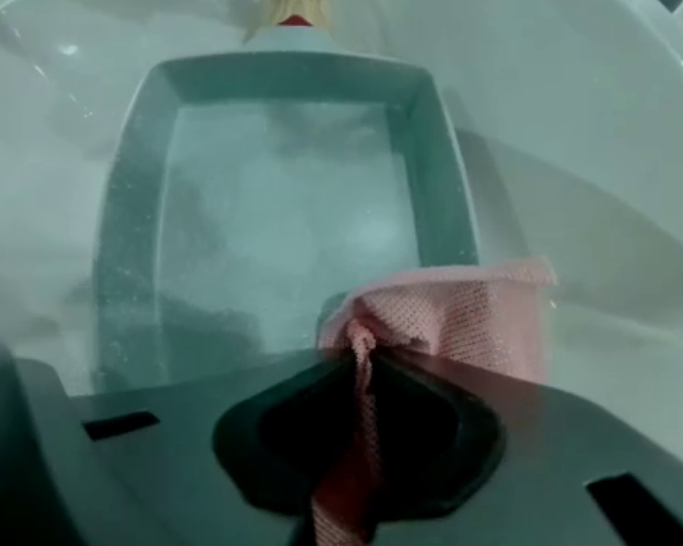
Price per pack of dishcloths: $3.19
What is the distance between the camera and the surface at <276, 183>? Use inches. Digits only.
4.6
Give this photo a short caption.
Gripper working over a rectangular pan
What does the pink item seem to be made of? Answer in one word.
Fabric
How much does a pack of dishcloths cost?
$3.19
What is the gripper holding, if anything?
A pink textured cloth
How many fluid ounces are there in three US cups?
Three US cups is 24 US fluid ounces.
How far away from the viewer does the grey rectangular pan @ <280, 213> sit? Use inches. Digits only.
4.6
